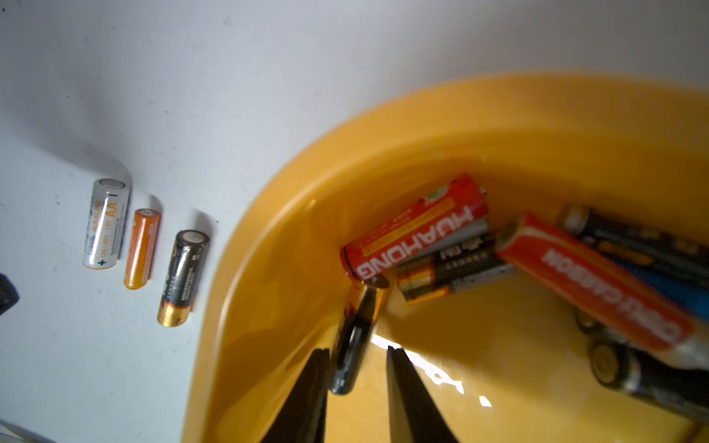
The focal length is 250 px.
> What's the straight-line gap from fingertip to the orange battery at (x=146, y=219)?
4.8 inches
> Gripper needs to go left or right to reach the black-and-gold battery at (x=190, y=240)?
left
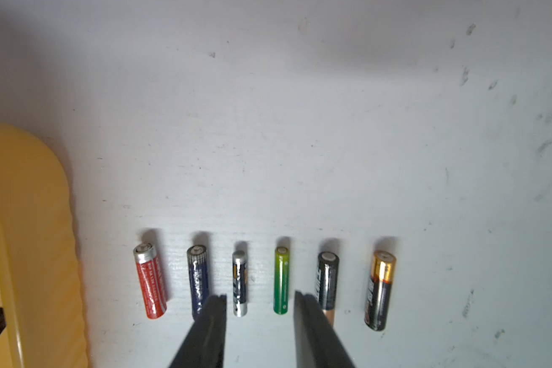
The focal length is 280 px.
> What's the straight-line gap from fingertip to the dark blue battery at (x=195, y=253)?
3.9 inches
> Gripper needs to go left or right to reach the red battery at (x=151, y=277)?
left
